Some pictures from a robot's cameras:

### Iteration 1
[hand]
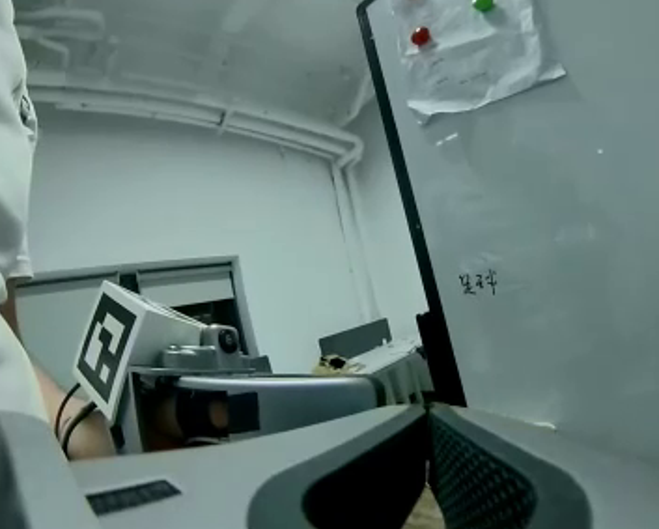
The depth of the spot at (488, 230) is 290 mm.
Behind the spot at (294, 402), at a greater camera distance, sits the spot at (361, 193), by 2982 mm.
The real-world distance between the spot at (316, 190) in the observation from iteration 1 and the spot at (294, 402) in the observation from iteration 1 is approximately 2956 mm.
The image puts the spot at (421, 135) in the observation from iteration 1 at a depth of 353 mm.

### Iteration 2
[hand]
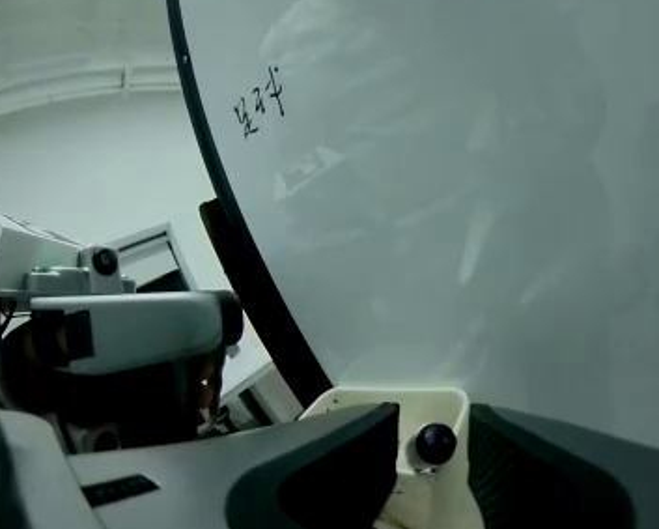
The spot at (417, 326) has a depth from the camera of 134 mm.
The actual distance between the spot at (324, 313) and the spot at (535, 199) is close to 137 mm.
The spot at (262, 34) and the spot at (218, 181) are 103 mm apart.
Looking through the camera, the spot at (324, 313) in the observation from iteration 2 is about 181 mm away.

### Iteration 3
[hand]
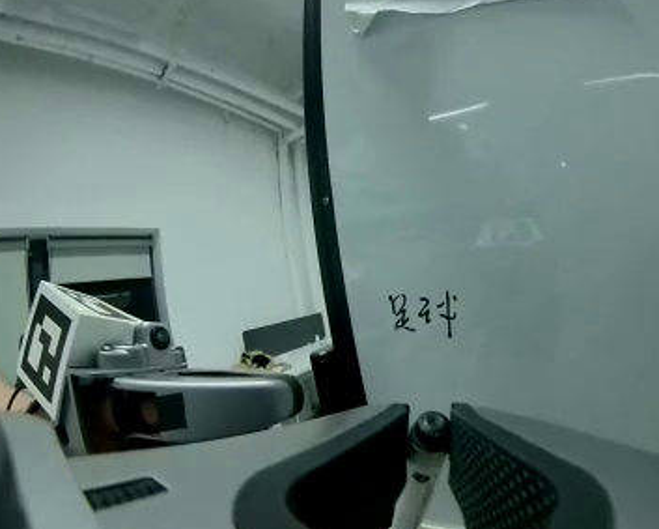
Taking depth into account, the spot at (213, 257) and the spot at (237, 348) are 718 mm apart.
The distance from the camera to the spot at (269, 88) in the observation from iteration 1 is 2803 mm.
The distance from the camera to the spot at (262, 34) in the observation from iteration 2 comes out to 140 mm.
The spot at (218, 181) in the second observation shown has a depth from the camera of 209 mm.
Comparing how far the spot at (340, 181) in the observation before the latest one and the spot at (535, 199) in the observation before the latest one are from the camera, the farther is the spot at (340, 181) in the observation before the latest one.
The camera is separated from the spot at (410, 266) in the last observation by 181 mm.
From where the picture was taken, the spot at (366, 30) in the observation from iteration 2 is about 100 mm away.
